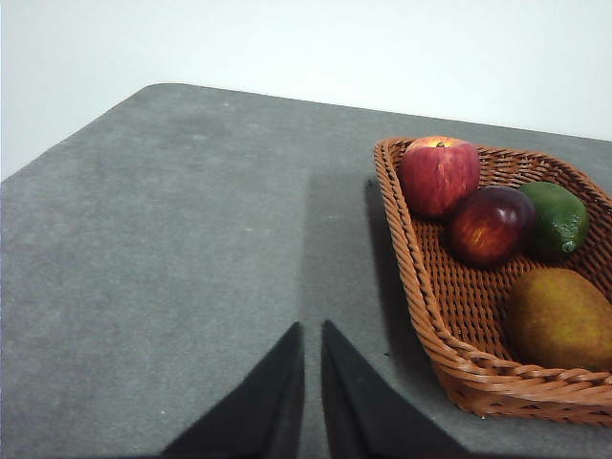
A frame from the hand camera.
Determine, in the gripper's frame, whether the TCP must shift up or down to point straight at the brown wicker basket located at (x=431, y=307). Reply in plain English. It's down.
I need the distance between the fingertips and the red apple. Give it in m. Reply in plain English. 0.272 m.
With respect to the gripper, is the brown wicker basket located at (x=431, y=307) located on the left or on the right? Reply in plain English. That's right.
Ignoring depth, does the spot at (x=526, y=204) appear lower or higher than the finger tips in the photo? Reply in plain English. The spot at (x=526, y=204) is higher in the photo.
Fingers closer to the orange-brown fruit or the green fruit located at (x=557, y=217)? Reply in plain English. My pick is the orange-brown fruit.
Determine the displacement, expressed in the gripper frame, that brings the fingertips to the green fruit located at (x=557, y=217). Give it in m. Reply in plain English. Go 0.188 m right, 0.039 m down and 0.216 m forward.
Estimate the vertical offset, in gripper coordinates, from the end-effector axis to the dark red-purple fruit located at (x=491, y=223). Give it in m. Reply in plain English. The gripper should go 0.036 m down.
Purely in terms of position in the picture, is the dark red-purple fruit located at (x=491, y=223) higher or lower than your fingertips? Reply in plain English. In the picture, the dark red-purple fruit located at (x=491, y=223) appears higher than the fingertips.
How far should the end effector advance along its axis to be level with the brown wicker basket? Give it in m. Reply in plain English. About 0.091 m along the axis.
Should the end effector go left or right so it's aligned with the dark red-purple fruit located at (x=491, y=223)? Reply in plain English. Confirmed: right.
